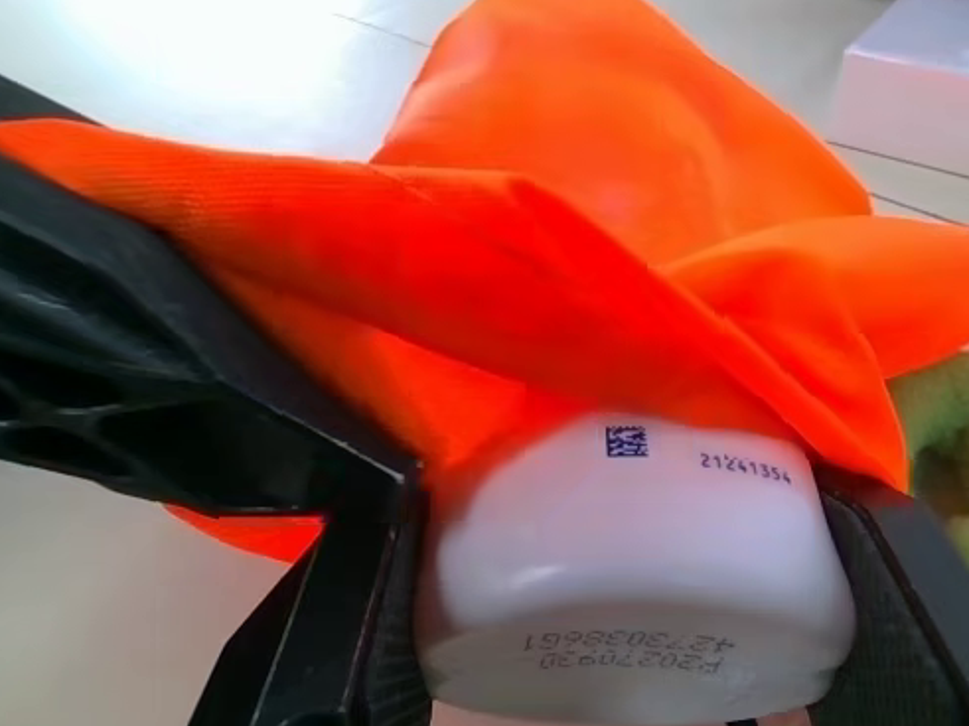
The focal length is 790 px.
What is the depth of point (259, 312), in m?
0.08
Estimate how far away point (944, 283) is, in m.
0.10
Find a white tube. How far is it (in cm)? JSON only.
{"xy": [634, 586], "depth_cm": 6.7}
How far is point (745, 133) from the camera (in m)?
0.14
